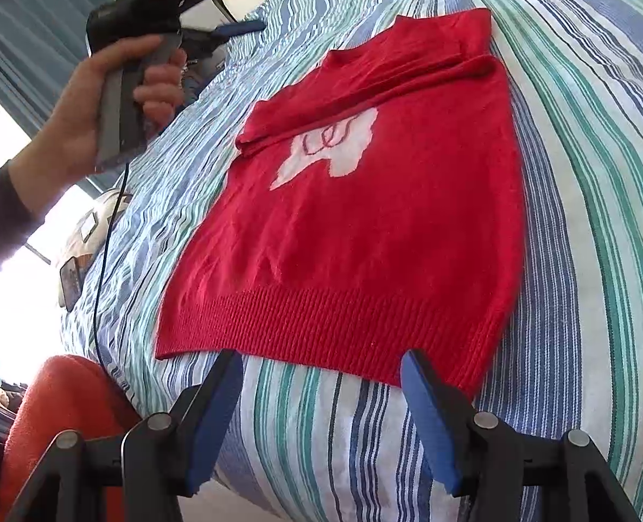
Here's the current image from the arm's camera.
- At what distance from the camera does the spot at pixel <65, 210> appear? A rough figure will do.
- Looks like 168cm.
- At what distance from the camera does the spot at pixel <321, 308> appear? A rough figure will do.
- Looks like 20cm.
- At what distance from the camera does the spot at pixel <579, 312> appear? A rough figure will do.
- Looks like 11cm.
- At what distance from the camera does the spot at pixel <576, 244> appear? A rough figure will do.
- Looks like 13cm.
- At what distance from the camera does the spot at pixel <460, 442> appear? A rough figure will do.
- Looks like 7cm.
